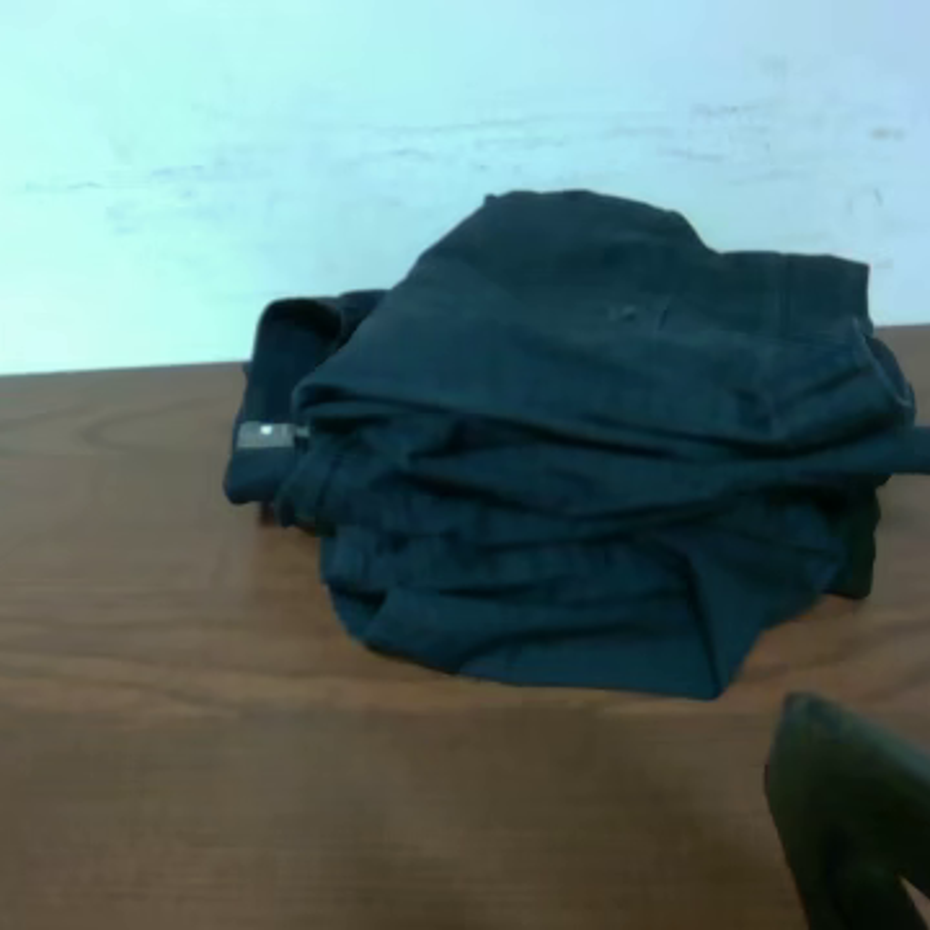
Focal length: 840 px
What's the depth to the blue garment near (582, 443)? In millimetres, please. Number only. 353
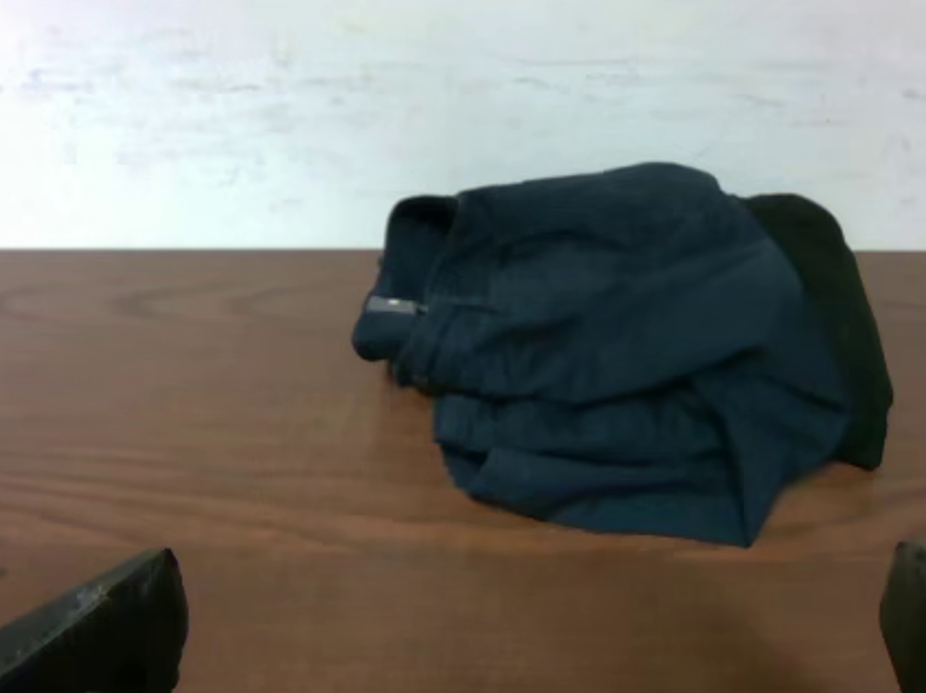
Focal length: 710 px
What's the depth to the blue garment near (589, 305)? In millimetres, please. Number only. 407
